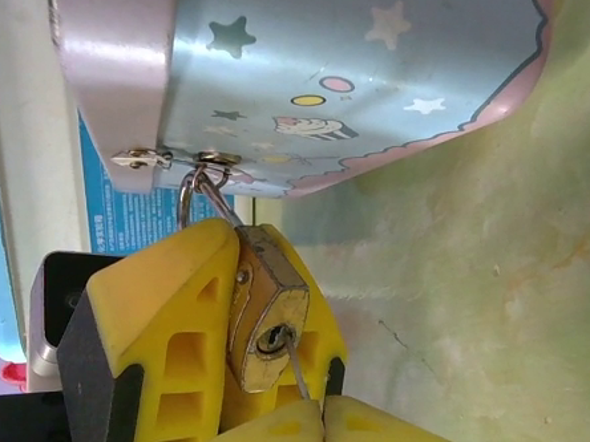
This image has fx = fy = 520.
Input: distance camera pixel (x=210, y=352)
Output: ~11.5 cm
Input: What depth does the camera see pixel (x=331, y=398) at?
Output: ~8.9 cm
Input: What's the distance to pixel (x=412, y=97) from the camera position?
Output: ~8.6 cm
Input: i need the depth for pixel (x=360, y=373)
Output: ~21.5 cm
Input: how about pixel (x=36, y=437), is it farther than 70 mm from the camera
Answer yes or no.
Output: Yes
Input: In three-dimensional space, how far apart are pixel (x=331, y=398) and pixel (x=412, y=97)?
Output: ~5.3 cm
